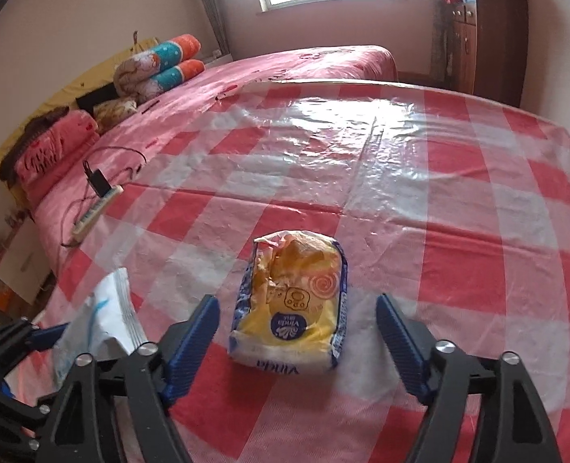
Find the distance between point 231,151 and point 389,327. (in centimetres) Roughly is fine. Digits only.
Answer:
23
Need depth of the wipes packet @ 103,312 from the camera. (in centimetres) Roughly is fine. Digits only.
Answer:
13
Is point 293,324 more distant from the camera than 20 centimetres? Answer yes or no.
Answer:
no
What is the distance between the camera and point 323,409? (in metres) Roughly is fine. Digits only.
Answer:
0.09
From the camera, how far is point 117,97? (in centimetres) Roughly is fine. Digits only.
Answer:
150
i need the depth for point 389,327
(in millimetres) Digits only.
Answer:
94
